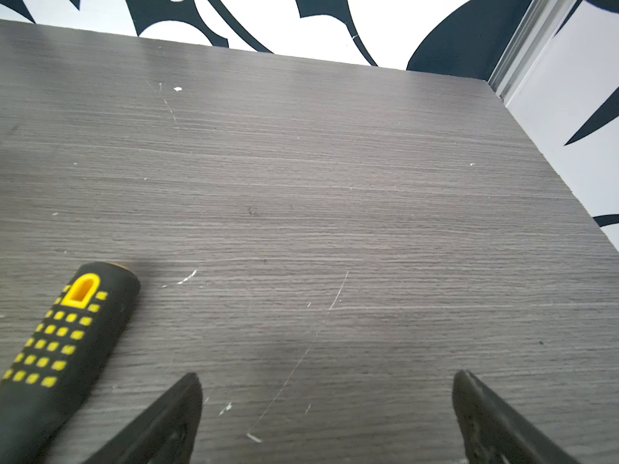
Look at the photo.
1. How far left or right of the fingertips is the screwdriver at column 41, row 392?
Left 115 mm.
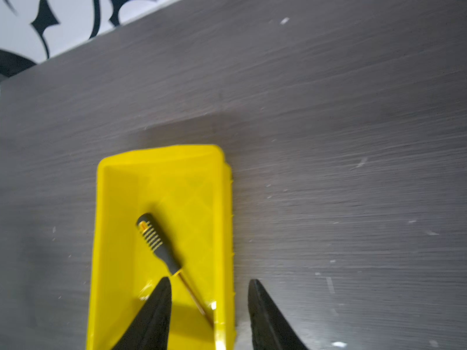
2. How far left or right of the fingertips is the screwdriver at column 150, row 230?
Left 84 mm.
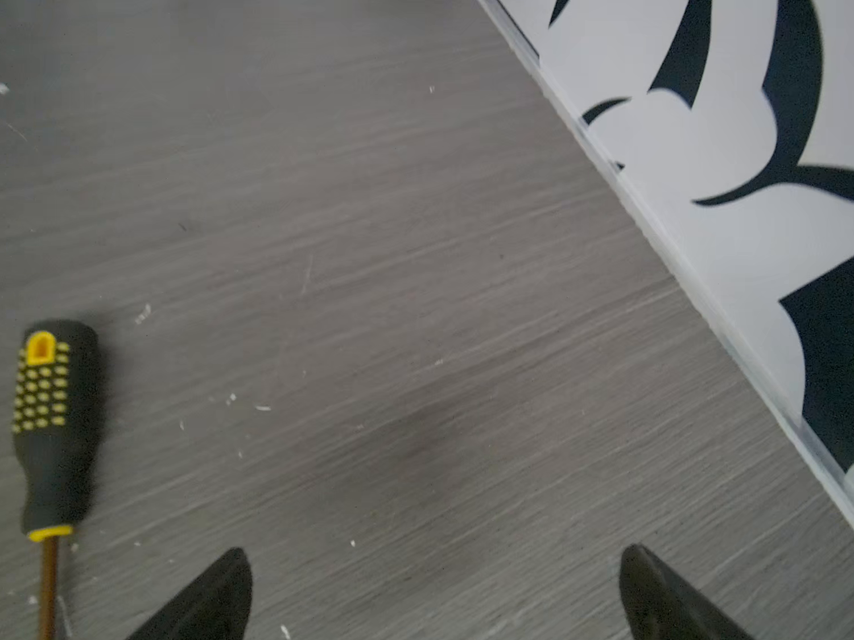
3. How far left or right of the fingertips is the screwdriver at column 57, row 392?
Left 181 mm.
